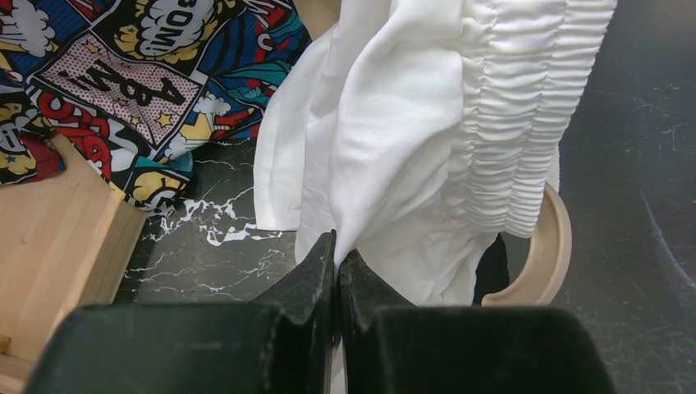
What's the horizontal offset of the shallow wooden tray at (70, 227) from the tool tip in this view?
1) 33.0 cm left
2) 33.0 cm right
1
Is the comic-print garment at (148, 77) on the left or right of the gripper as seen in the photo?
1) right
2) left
2
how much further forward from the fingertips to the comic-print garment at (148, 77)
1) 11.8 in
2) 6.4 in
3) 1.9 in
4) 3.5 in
1
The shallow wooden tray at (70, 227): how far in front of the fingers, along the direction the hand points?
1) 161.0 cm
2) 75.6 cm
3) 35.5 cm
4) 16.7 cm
4
